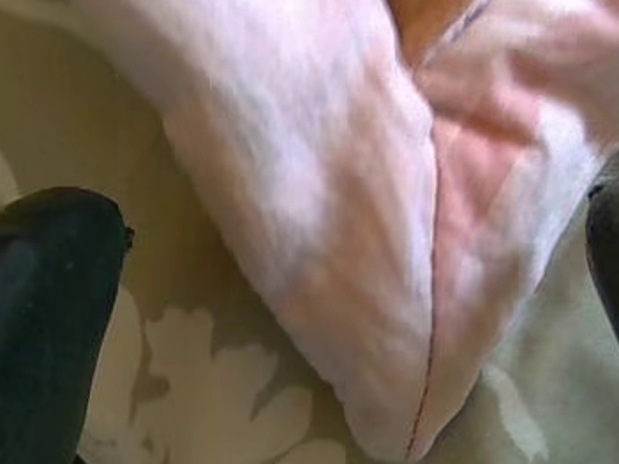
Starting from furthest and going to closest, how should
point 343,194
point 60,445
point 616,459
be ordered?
1. point 616,459
2. point 343,194
3. point 60,445

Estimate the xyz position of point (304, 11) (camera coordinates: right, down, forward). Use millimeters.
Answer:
(-1, -30, 98)

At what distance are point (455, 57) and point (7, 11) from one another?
83 millimetres

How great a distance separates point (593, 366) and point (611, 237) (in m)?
0.039

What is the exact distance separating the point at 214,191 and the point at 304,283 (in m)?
0.019

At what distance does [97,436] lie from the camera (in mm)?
152

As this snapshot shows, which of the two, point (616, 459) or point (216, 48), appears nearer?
point (216, 48)

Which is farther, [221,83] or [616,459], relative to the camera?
[616,459]

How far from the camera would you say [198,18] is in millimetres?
91

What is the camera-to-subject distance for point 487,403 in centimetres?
12.5

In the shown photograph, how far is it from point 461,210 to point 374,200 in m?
0.015

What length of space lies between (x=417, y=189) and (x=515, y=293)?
1.02 inches

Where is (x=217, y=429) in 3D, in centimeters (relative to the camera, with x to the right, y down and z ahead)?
(-1.8, 3.9, 13.9)

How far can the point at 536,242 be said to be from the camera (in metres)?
0.114

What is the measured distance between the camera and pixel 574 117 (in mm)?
114

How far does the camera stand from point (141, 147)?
129 mm

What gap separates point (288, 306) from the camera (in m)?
0.109

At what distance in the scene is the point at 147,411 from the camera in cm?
14.4

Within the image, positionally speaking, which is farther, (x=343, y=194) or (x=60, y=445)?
(x=343, y=194)

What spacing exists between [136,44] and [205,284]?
52 mm

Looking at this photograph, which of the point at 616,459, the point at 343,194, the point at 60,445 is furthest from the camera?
the point at 616,459

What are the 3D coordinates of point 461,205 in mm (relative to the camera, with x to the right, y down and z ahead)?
(23, -4, 107)

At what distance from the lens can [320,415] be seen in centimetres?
13.2
